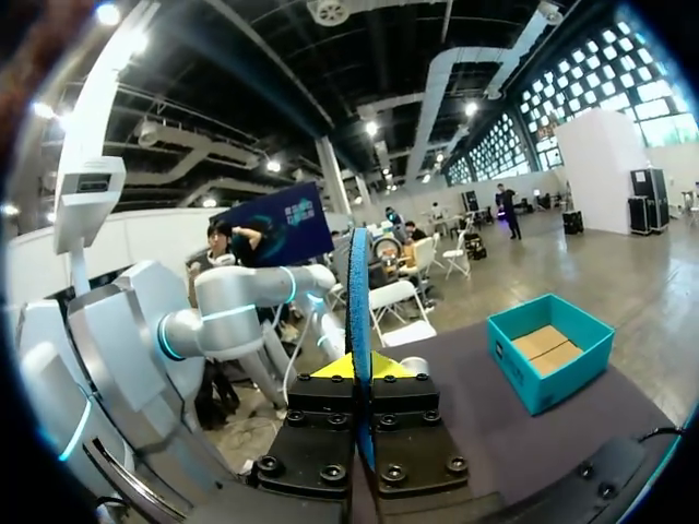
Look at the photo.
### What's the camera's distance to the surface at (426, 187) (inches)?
I'd estimate 264.5 inches.

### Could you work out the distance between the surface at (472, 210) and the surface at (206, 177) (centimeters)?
Close to 774.5 centimeters.

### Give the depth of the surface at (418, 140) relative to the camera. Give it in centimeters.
About 626.6 centimeters.

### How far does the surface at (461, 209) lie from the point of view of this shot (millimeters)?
That's 6620 millimeters.

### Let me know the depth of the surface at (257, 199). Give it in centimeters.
The camera is 175.9 centimeters from the surface at (257, 199).

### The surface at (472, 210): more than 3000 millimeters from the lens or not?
yes

